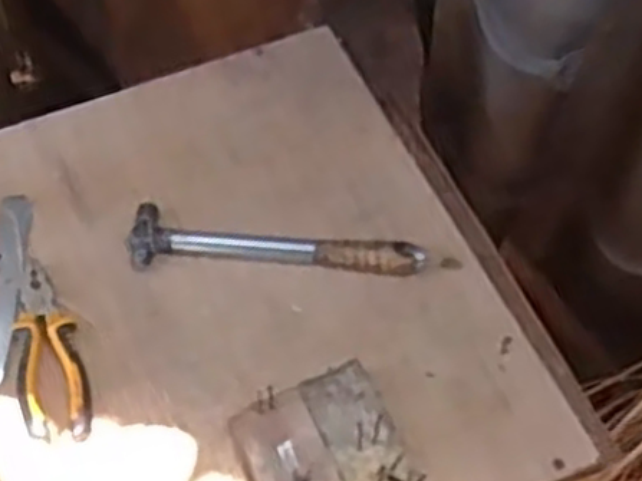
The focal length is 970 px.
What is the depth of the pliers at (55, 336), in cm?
74.4
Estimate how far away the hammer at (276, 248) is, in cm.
78.1
